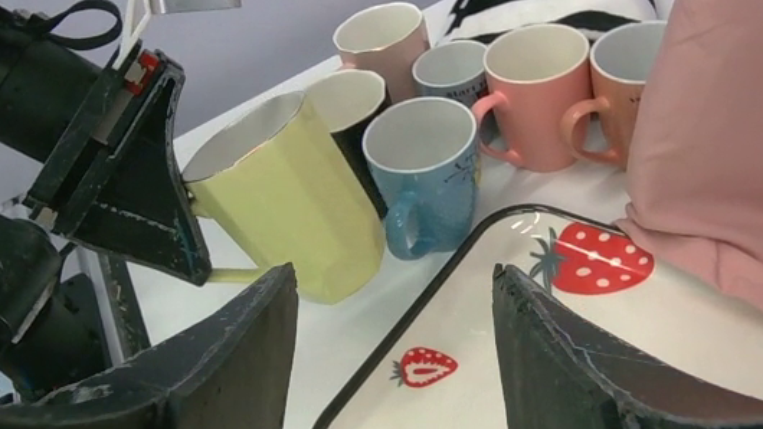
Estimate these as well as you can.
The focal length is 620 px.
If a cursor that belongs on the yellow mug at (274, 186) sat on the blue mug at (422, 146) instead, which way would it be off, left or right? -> Right
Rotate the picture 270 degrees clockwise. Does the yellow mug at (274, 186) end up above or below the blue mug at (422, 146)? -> Below
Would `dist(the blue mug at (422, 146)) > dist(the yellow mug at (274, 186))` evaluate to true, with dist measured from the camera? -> Yes
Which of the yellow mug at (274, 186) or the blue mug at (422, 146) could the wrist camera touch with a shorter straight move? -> The yellow mug
